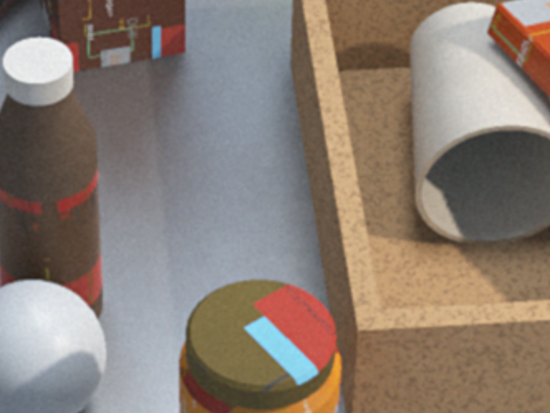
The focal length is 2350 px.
Input: please estimate depth for the surface at (x=347, y=345)
In cm, please. Roughly is fine. Digits only.
Output: 106
Input: In terms of depth, which comes first from the camera: the surface at (x=317, y=249) or the surface at (x=317, y=349)?
Output: surface at (x=317, y=349)
Input: Does the gap between the lens and the bottle near (x=45, y=174) exceed 50 centimeters? Answer yes or no.
Output: Yes
Input: How far does the surface at (x=327, y=277) lie from the point of view of this shot? In cm, please. Roughly is fine. Digits only.
Output: 113
Input: Need depth of the surface at (x=289, y=369) from the camera. In cm, please. Roughly is fine. Digits only.
Output: 95
